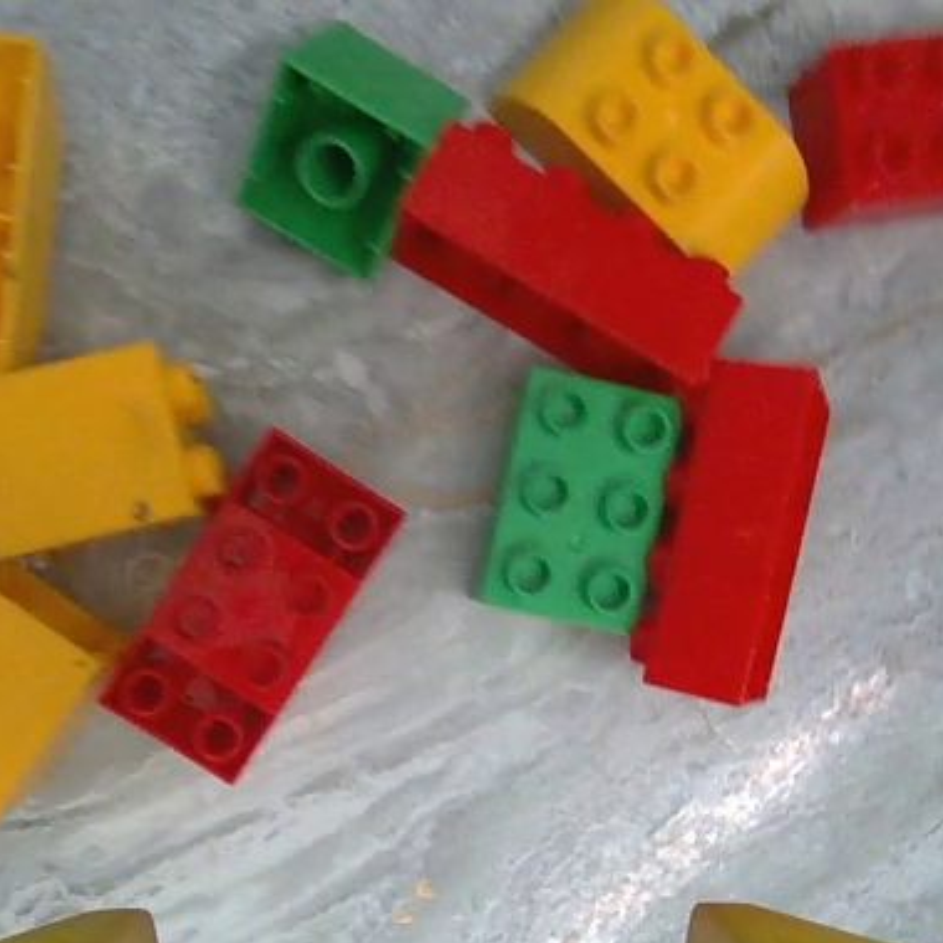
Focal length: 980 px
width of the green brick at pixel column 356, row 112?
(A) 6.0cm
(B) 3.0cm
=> B
